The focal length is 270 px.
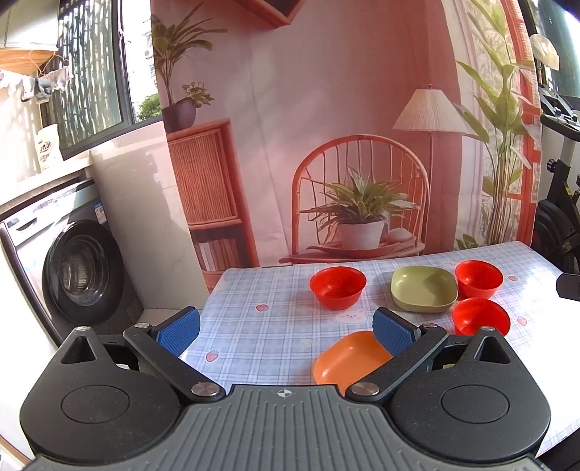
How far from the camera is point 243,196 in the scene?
29.88 inches

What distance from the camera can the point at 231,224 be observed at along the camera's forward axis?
31.36 inches

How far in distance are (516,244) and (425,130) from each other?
0.46 metres

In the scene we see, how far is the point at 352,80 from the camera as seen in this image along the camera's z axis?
0.59m

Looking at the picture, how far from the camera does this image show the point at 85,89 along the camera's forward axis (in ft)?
3.75

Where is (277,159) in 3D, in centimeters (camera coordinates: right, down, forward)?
(-2.0, -22.9, 70.8)

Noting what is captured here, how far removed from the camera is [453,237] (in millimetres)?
774

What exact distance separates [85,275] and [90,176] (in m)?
0.53

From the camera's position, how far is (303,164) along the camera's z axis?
708 mm

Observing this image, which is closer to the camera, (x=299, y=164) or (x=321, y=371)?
(x=321, y=371)

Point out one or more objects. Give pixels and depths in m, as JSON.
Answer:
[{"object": "dark front-loading washing machine", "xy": [78, 272], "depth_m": 1.070}, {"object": "orange square plastic plate", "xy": [348, 359], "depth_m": 0.413}]

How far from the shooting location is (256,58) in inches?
23.01

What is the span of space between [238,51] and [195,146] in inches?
11.55

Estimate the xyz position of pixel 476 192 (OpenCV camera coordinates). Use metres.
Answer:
(0.607, -0.166, 0.693)

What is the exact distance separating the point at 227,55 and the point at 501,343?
0.78 meters

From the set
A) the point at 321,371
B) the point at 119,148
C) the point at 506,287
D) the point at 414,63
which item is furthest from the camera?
the point at 119,148

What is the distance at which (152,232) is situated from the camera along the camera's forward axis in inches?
49.81

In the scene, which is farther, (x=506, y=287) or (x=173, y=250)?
(x=173, y=250)
